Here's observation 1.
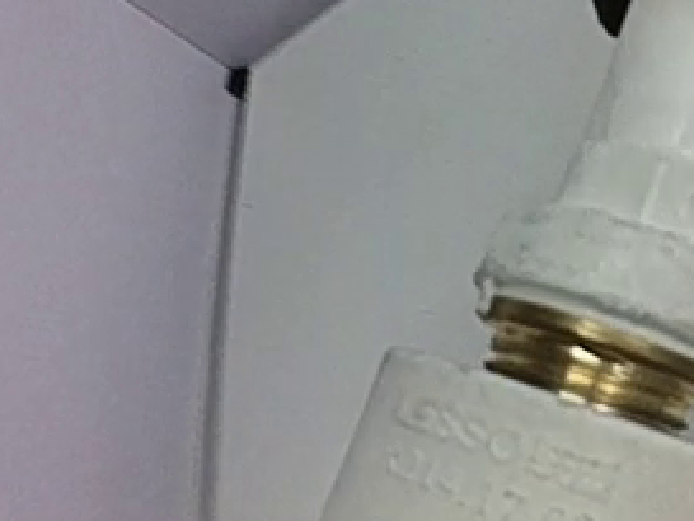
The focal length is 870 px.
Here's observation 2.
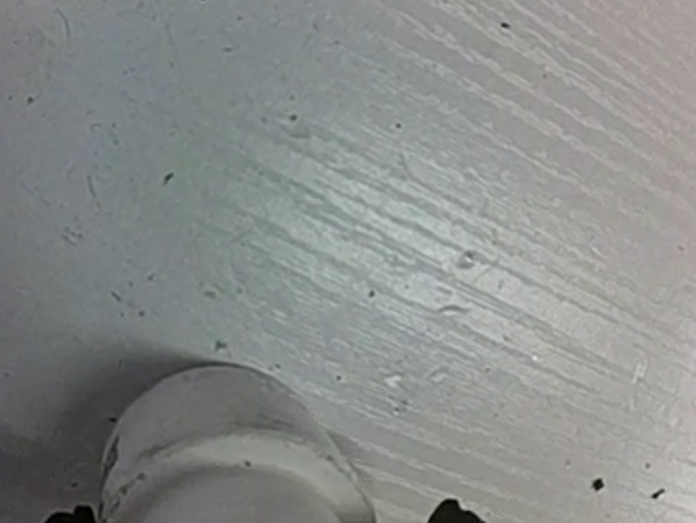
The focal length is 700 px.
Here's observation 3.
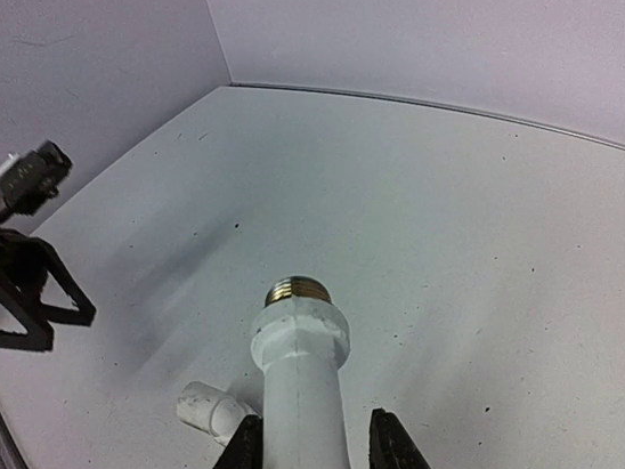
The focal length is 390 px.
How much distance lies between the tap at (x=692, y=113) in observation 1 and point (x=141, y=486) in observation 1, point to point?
64.6 centimeters

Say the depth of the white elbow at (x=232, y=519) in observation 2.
7.4 centimeters

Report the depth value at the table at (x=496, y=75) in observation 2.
11.7 centimeters

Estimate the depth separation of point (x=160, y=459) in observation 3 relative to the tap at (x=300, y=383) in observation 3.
18.9 centimeters

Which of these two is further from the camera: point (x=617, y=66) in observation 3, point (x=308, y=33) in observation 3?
point (x=308, y=33) in observation 3

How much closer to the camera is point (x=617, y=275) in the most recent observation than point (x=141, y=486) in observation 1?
35.8 centimeters

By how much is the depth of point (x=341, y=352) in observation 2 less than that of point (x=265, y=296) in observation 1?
57.1 centimeters

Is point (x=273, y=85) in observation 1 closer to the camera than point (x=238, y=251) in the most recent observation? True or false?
false

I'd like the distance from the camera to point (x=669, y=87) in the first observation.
7.1 centimeters

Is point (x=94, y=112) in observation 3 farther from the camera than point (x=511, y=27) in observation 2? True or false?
true

